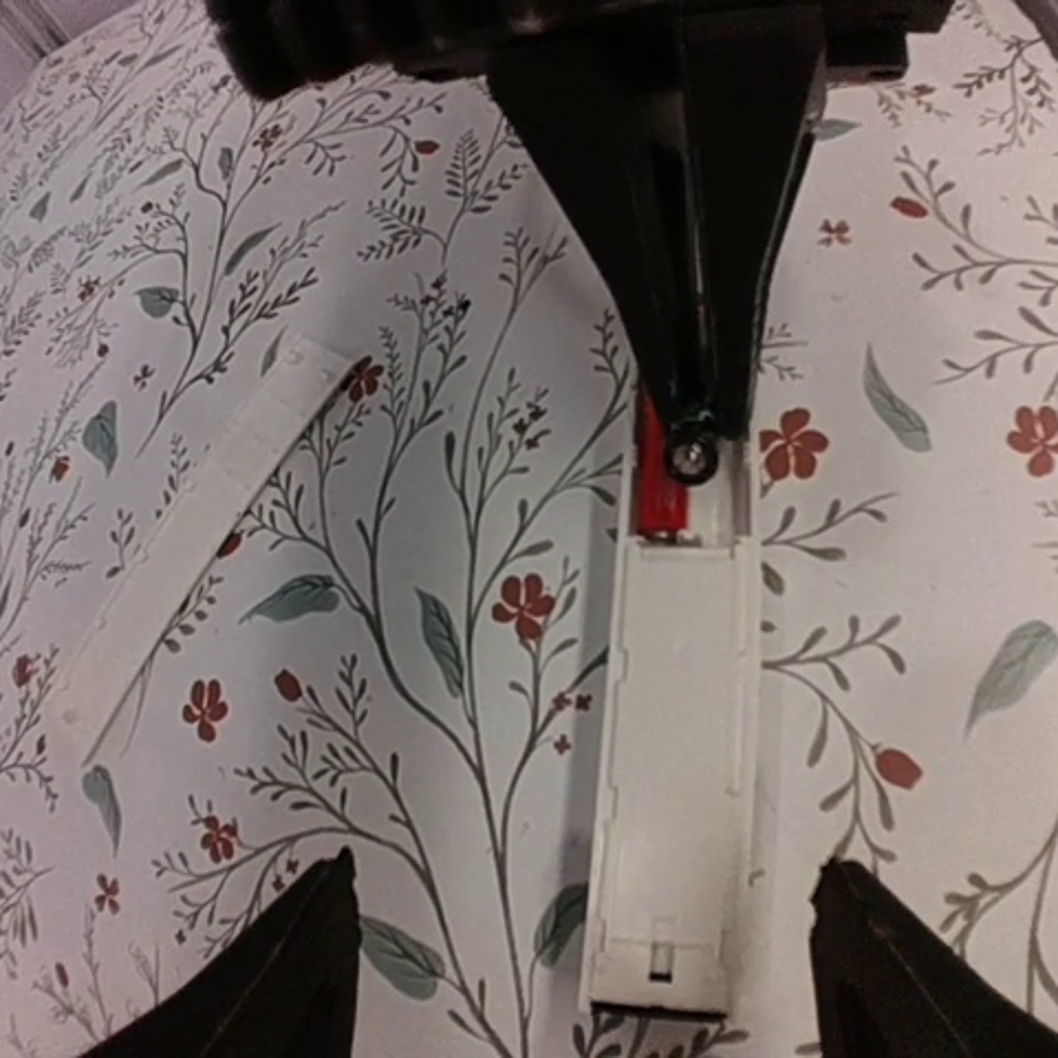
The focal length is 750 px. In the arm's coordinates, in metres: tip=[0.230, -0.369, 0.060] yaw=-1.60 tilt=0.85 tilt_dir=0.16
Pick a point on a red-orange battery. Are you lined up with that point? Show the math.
Red-orange battery: pixel (660, 490)
Spot straight below the gripper: (627, 879)
Error right in the image ≈ 0.008 m
Error up in the image ≈ 0.075 m
Image right, in the arm's axes = (cos(yaw), sin(yaw)) = (cos(-1.60), sin(-1.60)) = (-0.029, -1.000)
Image up, in the arm's axes = (-sin(yaw), cos(yaw)) = (1.000, -0.029)
Move = error right · image right + error up · image up = 0.008 · (-0.029, -1.000) + 0.075 · (1.000, -0.029) = (0.075, -0.010) m
Goal = tip + move = (0.230, -0.369) + (0.075, -0.010) = (0.305, -0.379) m
Distance to move = √(0.075² + (-0.010)²) = 0.076 m
Lined up (within 0.02 m)? 0.076 ≥ 0.02, so no
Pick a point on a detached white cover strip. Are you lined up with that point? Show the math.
Detached white cover strip: pixel (247, 452)
Spot straight below the gripper: (627, 879)
Error right in the image ≈ -0.116 m
Error up in the image ≈ 0.111 m
Image right, in the arm's axes = (cos(yaw), sin(yaw)) = (cos(-1.60), sin(-1.60)) = (-0.029, -1.000)
Image up, in the arm's axes = (-sin(yaw), cos(yaw)) = (1.000, -0.029)
Move = error right · image right + error up · image up = -0.116 · (-0.029, -1.000) + 0.111 · (1.000, -0.029) = (0.114, 0.113) m
Goal = tip + move = (0.230, -0.369) + (0.114, 0.113) = (0.344, -0.256) m
Distance to move = √(0.114² + 0.113²) = 0.161 m
Lined up (within 0.02 m)? 0.161 ≥ 0.02, so no
